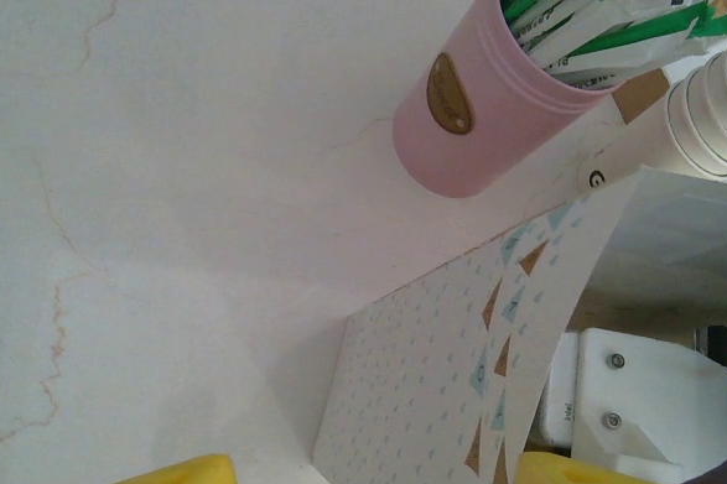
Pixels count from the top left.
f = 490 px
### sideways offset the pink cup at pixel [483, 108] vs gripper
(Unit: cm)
7.2 cm right.

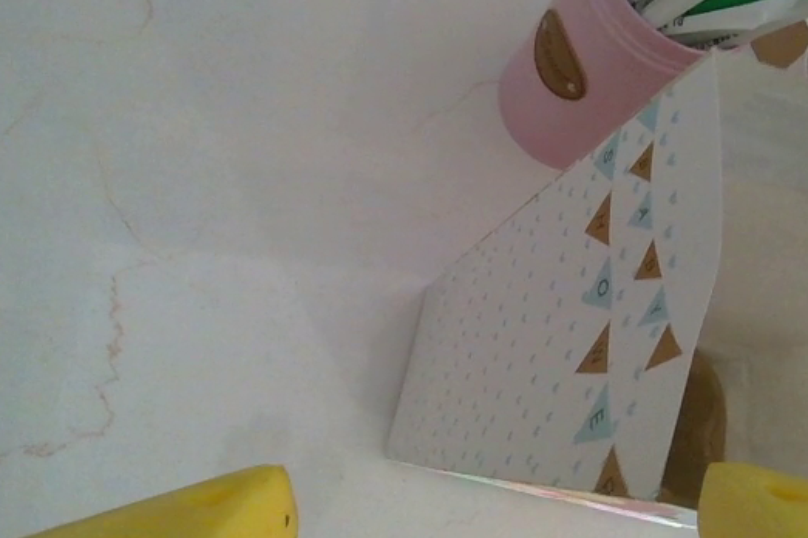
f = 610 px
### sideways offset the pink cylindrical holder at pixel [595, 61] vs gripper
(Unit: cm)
5.8 cm right.

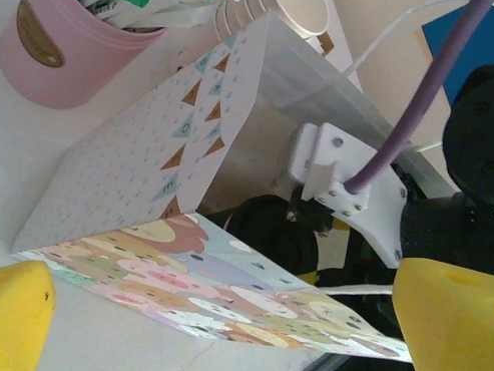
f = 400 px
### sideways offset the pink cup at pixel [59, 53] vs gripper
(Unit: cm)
12.5 cm left.

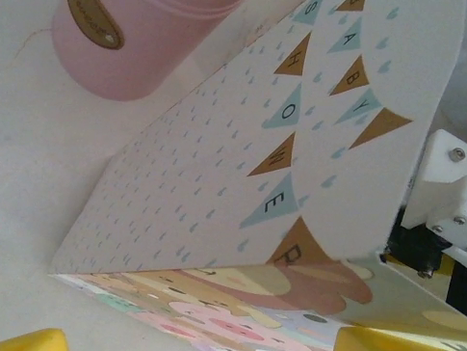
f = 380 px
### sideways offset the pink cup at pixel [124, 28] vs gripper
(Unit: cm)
4.6 cm left.

